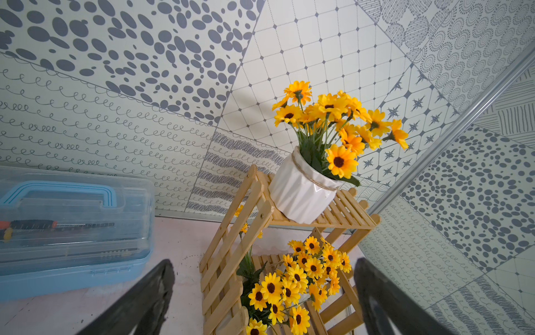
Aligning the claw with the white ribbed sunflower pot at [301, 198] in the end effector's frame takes 52 mm right and 69 mm down.
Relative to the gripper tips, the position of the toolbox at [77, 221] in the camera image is higher.
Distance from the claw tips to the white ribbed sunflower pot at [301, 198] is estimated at 171 mm.
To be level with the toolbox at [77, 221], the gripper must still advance 175 mm.
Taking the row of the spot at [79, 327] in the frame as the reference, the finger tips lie above it.
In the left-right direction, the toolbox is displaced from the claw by 311 mm left.
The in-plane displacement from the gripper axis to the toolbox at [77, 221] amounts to 311 mm left and 133 mm down.
